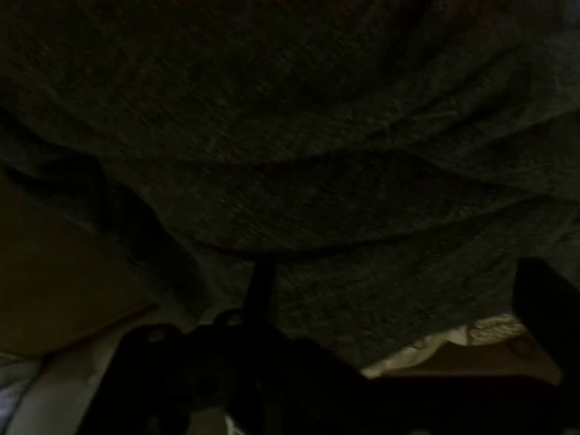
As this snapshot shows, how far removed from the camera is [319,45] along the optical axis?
0.810ft

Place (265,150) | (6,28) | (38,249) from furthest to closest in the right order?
(38,249), (6,28), (265,150)

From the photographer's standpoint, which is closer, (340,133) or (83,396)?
(340,133)

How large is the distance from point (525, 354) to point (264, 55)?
1.295 ft

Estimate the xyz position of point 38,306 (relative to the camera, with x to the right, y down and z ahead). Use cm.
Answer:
(-31.0, 11.1, 56.7)

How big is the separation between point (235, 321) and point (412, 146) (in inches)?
7.10

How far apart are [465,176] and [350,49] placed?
0.104 metres

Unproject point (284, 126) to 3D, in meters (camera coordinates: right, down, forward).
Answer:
(-0.003, -0.050, 0.244)

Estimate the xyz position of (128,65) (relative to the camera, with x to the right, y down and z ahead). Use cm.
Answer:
(-9.6, -9.1, 27.2)

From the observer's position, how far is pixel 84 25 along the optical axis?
286 mm

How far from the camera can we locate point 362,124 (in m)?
0.245

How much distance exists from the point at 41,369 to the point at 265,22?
1.932 ft

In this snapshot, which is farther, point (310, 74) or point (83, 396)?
point (83, 396)

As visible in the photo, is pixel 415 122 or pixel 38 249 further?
pixel 38 249

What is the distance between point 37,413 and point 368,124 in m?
0.587

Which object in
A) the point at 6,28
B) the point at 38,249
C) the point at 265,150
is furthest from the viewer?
the point at 38,249

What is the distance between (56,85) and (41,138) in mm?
113

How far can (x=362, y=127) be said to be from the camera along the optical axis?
245 millimetres

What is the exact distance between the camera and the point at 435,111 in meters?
0.256

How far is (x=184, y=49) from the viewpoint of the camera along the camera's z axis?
0.263m

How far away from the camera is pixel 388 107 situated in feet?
0.812

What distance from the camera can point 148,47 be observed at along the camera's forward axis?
0.882 ft

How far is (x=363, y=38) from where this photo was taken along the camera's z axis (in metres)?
0.246
